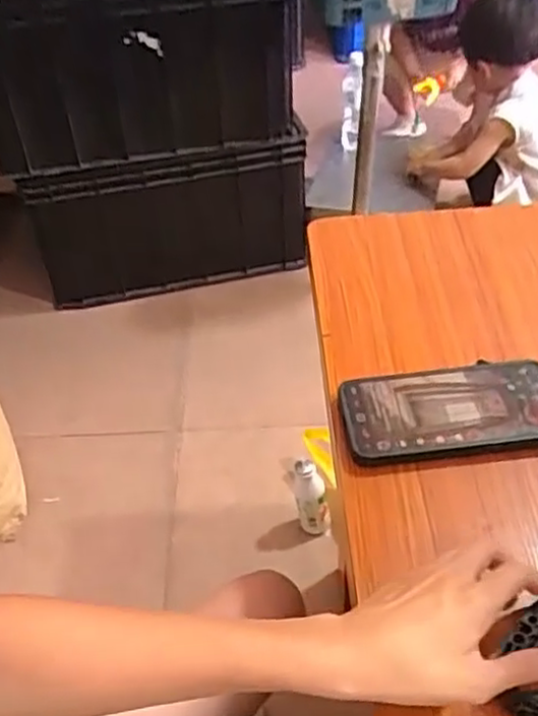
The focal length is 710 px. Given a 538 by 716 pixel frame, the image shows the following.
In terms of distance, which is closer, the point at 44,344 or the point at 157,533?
the point at 157,533

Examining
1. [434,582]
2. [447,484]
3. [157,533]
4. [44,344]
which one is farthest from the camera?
[44,344]

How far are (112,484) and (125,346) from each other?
379mm

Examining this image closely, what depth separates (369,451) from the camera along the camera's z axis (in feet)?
1.624

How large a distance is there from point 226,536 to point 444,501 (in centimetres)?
79.1

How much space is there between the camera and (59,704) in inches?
13.22

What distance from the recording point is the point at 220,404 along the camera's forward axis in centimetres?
146.6

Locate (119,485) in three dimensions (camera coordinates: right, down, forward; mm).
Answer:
(-287, 251, 1353)

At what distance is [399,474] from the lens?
49.1 centimetres

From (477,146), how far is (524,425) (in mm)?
1327

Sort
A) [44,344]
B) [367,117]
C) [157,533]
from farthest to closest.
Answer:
[44,344], [367,117], [157,533]

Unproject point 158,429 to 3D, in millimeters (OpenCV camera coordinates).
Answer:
(-222, 149, 1428)

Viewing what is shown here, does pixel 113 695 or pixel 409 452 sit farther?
pixel 409 452

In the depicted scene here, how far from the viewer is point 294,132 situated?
1.620 metres

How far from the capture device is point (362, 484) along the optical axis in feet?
1.618

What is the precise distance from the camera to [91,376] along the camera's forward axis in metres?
1.549

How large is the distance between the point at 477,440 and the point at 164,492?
3.053 feet

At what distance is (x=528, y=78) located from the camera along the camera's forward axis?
166.0 cm

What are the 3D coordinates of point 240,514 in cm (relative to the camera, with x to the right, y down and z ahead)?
(-5.0, 27.9, 122.7)

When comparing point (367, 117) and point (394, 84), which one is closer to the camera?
point (367, 117)

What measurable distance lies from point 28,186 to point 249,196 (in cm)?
47.7

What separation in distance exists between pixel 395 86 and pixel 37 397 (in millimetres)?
1436

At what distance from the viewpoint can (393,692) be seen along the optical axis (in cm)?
32.4
